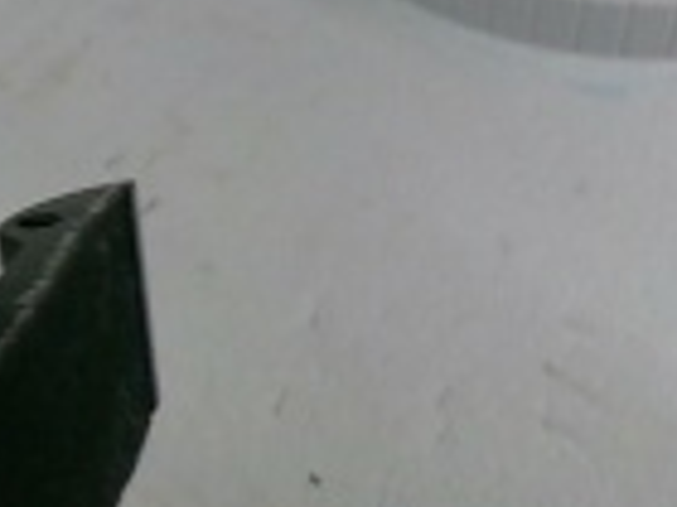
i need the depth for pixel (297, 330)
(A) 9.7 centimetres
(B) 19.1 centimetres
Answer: B
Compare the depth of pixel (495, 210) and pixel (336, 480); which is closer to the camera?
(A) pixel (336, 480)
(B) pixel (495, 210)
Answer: A
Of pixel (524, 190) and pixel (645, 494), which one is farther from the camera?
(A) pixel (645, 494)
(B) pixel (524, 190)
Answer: B
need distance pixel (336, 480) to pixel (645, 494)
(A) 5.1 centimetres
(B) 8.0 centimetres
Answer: A
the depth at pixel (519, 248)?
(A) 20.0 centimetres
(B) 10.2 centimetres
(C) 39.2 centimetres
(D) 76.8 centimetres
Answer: A
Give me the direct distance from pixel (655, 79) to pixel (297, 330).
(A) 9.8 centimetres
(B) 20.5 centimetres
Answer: A
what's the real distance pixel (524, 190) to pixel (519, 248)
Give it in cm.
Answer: 1.4 centimetres
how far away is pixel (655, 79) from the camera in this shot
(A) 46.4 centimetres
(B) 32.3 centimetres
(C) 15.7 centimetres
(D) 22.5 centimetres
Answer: D
